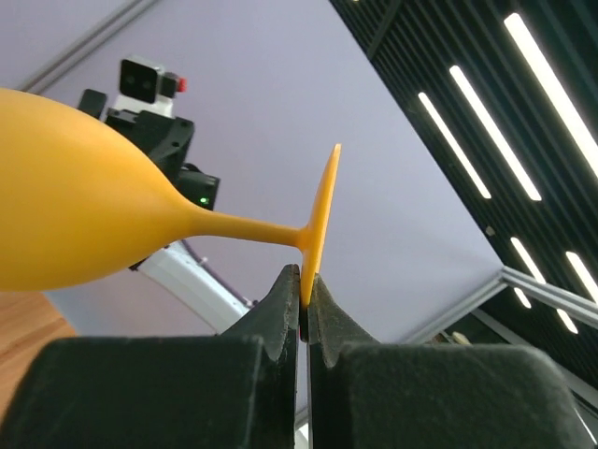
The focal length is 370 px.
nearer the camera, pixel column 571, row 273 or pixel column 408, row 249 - pixel column 408, row 249
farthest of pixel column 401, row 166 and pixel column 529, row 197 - pixel column 529, row 197
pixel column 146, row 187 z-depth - 13.3cm
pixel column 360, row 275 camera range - 90.4cm
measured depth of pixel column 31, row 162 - 11.4cm
